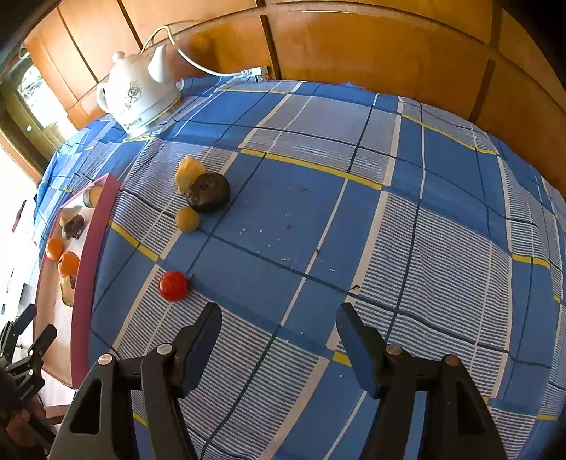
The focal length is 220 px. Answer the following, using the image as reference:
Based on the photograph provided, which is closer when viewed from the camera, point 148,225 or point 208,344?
point 208,344

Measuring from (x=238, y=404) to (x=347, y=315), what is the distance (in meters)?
0.110

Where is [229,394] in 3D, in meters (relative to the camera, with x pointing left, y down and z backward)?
(0.037, 0.111, -0.134)

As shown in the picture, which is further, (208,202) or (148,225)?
(148,225)

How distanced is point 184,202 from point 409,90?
0.395 meters

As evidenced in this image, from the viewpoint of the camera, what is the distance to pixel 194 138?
268 millimetres

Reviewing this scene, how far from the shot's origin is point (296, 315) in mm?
155

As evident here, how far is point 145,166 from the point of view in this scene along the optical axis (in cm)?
25.4

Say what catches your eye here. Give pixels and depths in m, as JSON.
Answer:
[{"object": "dark round fruit", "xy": [208, 193], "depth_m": 0.193}, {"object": "blue checked cloth", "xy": [353, 229], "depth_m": 0.177}, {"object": "small yellow-green fruit", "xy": [187, 219], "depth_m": 0.189}, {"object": "small red fruit", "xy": [173, 286], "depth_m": 0.159}]

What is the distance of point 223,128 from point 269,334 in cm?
26.8

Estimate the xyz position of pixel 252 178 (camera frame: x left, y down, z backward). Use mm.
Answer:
(28, -71, -218)

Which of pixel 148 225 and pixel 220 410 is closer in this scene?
pixel 220 410

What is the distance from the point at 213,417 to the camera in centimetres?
12.2

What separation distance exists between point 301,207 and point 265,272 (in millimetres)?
68

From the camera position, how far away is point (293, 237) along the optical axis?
0.183 m

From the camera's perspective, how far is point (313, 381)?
131 millimetres

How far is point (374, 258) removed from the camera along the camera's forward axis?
0.163 m

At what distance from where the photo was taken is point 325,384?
0.128 meters
